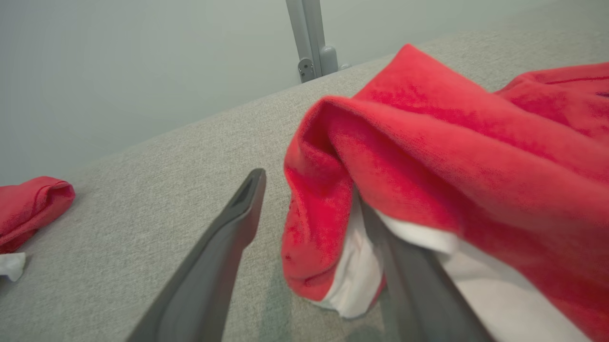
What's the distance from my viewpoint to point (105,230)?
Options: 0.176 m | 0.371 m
0.176 m
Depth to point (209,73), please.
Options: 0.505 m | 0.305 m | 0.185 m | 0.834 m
0.505 m
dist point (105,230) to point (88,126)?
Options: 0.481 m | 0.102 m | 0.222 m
0.481 m
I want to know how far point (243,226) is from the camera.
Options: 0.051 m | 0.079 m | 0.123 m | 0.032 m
0.079 m
